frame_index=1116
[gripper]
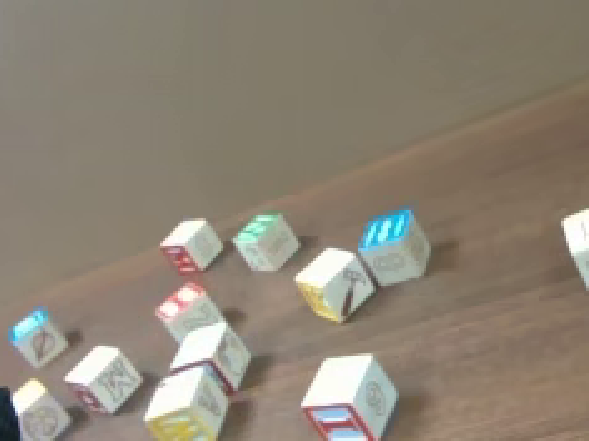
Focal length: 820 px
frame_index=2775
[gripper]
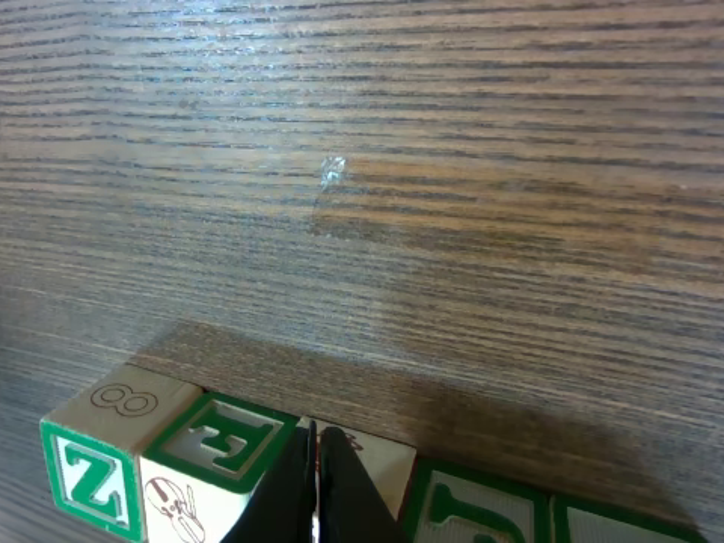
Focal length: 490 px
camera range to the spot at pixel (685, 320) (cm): 9
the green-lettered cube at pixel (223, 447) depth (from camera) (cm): 11
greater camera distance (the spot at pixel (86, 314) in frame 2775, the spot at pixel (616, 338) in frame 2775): spot at pixel (86, 314) in frame 2775
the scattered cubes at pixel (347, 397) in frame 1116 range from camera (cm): 38
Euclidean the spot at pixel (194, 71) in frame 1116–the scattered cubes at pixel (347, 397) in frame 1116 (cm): 36
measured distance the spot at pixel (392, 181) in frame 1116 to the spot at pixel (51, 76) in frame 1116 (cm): 30
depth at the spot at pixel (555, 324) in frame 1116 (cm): 38
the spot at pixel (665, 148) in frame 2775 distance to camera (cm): 9
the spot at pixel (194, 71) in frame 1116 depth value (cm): 66
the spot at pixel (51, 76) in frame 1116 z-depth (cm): 69
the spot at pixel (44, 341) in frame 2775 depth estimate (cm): 15
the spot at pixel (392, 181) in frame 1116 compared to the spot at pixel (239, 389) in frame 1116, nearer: spot at pixel (239, 389) in frame 1116
